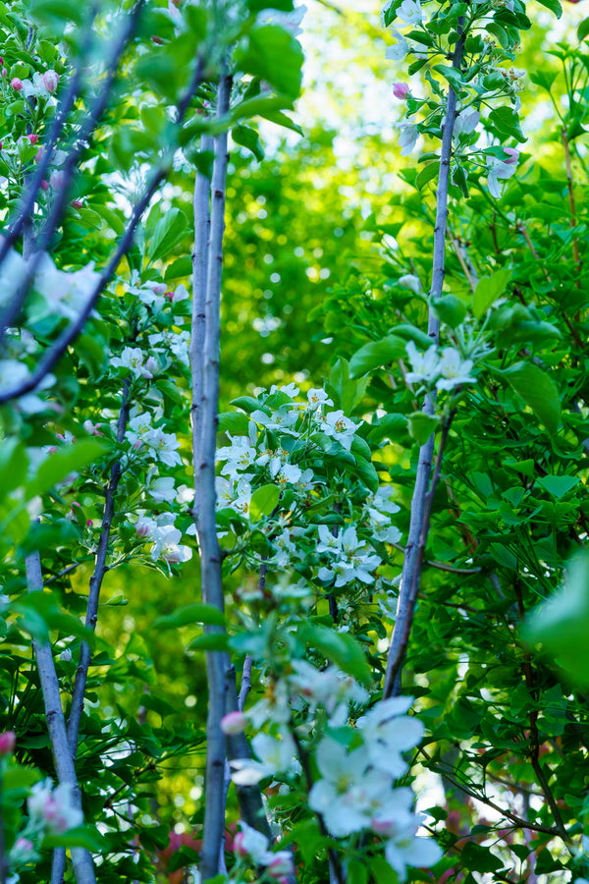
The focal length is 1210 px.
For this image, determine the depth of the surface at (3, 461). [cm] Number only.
69.5
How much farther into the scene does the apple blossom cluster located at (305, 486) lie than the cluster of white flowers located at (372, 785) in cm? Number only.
41.0
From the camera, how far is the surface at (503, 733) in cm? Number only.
121.4
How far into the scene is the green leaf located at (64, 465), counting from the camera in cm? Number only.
70.8
